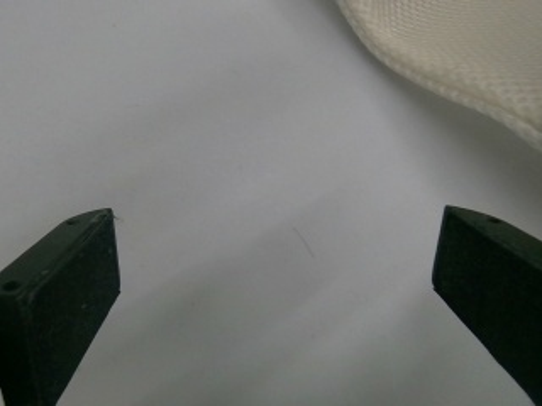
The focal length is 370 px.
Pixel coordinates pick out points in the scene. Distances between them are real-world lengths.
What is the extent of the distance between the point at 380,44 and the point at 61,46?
0.508 feet

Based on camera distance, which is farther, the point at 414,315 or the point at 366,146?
the point at 366,146

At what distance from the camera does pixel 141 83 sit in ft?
0.549

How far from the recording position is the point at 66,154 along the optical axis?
0.487 feet

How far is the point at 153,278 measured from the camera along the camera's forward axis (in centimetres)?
13.0

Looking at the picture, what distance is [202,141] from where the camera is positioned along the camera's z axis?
157 millimetres

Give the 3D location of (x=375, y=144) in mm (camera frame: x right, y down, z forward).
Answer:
(45, -25, 164)

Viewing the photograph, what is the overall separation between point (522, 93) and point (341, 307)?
0.099 metres

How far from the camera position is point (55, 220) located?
13.6cm

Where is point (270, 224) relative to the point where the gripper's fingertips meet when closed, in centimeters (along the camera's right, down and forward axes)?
(0.0, 0.1, 3.0)

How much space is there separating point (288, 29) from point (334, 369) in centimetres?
15.9

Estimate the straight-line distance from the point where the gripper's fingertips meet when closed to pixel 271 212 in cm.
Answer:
3.2

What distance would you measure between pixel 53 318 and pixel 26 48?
17.1 centimetres

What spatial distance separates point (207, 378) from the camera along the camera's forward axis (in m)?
0.119

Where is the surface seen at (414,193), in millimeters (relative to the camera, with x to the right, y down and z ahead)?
(58, -4, 155)

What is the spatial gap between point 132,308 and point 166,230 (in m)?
0.031

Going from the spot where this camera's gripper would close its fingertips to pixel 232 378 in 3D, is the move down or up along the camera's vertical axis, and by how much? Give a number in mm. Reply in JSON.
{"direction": "down", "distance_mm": 50}

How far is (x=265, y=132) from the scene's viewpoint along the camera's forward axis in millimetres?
161

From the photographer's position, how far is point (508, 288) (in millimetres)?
74

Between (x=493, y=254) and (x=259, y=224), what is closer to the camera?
(x=493, y=254)

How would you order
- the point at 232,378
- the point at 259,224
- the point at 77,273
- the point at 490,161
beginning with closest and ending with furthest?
the point at 77,273 < the point at 232,378 < the point at 259,224 < the point at 490,161

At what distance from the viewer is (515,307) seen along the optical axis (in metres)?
0.073

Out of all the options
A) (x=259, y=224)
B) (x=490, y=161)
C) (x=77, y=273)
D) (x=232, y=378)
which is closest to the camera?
(x=77, y=273)

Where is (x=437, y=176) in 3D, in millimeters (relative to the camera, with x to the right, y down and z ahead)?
(69, -11, 160)

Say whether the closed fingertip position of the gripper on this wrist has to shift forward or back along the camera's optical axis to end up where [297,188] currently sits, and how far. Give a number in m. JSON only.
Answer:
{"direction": "forward", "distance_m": 0.037}

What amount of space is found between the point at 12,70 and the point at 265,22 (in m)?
0.127

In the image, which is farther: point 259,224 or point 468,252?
point 259,224
